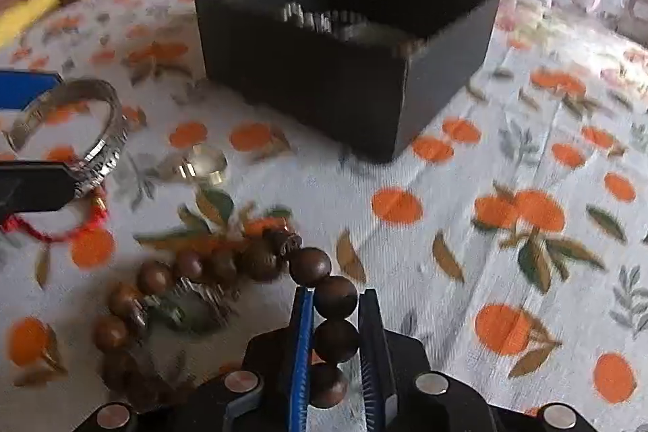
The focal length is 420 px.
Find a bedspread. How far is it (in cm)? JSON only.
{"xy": [568, 245], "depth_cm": 16.2}
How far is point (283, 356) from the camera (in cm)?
9.0
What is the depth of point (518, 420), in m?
0.071
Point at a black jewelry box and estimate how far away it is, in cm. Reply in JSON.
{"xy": [369, 96], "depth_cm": 16.8}
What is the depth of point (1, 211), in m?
0.092
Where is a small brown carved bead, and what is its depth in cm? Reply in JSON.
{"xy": [309, 263], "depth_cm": 13.0}
